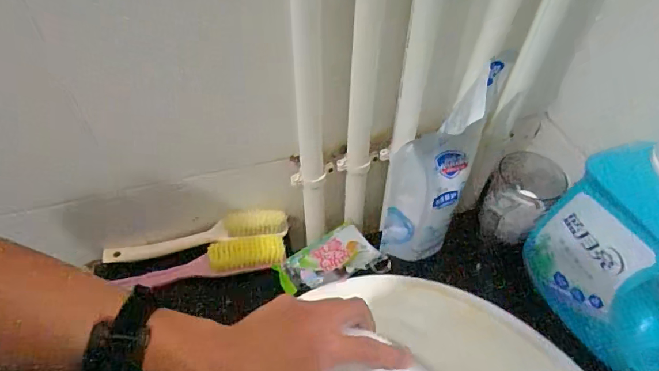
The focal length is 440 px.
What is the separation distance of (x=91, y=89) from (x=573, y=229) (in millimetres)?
482

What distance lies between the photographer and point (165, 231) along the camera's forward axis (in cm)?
53.3

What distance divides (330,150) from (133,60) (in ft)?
0.73

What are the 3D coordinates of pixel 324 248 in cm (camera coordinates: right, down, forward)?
(-0.7, 7.5, 52.6)

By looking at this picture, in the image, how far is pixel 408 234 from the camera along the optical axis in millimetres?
505

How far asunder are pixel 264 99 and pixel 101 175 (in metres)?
0.20

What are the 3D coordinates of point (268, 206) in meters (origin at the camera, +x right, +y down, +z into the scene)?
(-0.077, 0.027, 0.551)

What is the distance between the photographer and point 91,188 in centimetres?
47.0

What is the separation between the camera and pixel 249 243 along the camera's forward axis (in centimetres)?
52.8

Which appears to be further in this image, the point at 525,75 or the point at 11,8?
the point at 525,75

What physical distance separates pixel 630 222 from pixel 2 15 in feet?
1.77

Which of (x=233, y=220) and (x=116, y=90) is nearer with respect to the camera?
(x=116, y=90)

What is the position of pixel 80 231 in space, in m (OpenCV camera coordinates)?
(-0.285, 0.052, 0.500)

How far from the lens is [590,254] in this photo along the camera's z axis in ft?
1.43

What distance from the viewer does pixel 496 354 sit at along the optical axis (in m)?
0.46

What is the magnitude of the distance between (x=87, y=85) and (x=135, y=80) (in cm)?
4.1

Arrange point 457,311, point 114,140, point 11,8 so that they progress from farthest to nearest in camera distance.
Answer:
point 457,311, point 114,140, point 11,8

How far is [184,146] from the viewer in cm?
46.2

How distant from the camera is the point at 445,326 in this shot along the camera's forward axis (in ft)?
1.57

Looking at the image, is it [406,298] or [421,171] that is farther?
[406,298]

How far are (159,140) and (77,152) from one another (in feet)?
0.26

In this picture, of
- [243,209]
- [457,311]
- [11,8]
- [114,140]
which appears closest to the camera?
[11,8]

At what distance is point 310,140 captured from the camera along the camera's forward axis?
0.49 metres
